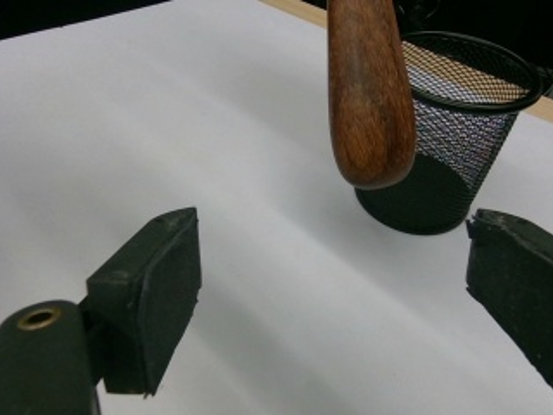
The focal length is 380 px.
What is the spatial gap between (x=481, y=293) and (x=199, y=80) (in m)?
0.344

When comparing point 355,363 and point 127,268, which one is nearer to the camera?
point 127,268

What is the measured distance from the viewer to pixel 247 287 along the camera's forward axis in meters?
0.215

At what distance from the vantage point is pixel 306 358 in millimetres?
187

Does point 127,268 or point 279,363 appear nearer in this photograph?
point 127,268

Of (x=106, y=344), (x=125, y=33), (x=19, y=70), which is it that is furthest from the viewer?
(x=125, y=33)

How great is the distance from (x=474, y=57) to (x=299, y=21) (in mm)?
314

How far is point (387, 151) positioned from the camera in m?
0.119

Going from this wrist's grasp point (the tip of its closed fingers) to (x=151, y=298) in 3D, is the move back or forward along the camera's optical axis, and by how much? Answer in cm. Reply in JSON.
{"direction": "back", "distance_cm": 4.2}

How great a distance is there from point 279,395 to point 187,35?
1.341 feet

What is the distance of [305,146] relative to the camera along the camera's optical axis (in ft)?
1.000

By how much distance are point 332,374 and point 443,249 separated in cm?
10.9

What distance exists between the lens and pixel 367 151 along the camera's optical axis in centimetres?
12.0

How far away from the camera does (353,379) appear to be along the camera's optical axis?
0.180 m

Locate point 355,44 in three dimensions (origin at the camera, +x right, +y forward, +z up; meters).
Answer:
(0.025, 0.118, 0.052)

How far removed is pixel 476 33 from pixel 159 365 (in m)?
1.926

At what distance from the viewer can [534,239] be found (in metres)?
0.075

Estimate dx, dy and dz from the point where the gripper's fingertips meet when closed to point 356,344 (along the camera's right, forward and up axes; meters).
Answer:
(0.025, 0.080, -0.064)

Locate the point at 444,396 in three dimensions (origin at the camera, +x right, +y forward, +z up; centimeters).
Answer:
(8.1, 17.3, -9.0)

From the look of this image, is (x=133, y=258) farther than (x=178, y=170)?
No

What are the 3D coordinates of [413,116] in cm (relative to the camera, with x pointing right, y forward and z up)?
(4.6, 12.2, 3.0)

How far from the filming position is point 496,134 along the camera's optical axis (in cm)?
18.9

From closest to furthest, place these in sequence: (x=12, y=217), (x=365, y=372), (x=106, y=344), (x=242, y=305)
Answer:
(x=106, y=344) < (x=365, y=372) < (x=242, y=305) < (x=12, y=217)

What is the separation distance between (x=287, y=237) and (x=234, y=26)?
1.101 feet

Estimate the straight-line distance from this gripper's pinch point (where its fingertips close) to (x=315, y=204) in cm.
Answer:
14.9

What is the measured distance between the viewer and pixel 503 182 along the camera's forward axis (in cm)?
27.6

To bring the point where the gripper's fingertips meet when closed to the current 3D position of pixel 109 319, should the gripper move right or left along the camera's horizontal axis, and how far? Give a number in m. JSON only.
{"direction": "left", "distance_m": 0.045}
